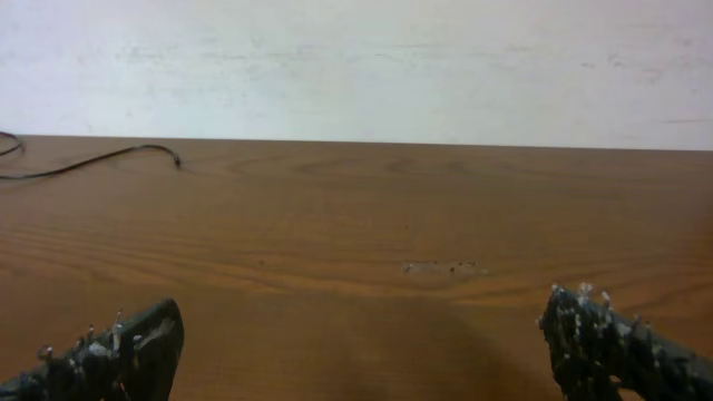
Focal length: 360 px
Between the point at (286, 127) and the point at (342, 37), the one lying at greater depth is the point at (286, 127).
The camera's distance to the point at (448, 70) comes out to 549 mm.
In this photo, of the point at (81, 91) and the point at (426, 43), the more distant one is the point at (81, 91).
From where the picture was taken, the point at (321, 164) is about 549 mm away.
The distance from the point at (426, 43) to the point at (448, 70) is 53 mm.
Straight-line distance, the point at (21, 176) to the point at (321, 164): 440 mm.
